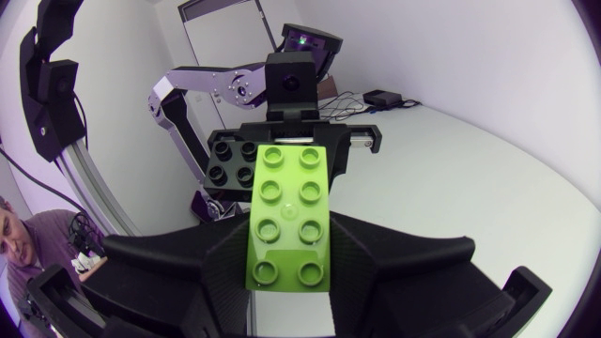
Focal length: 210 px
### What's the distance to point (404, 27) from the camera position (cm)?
75.7

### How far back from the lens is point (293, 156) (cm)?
11.0

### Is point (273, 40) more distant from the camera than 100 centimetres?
Yes.

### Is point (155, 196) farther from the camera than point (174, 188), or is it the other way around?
point (174, 188)

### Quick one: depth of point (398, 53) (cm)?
90.8

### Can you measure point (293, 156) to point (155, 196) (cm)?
166.3

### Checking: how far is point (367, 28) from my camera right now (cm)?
105.8

